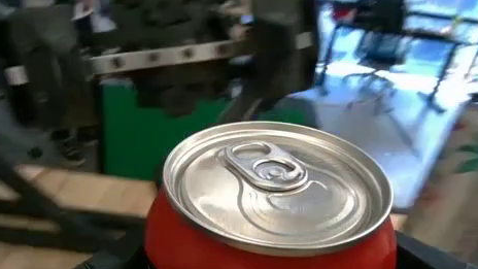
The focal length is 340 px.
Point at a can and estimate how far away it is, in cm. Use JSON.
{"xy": [272, 246], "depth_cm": 6.3}
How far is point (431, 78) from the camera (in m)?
3.636
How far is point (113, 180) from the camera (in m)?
0.619
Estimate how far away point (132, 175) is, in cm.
157.5
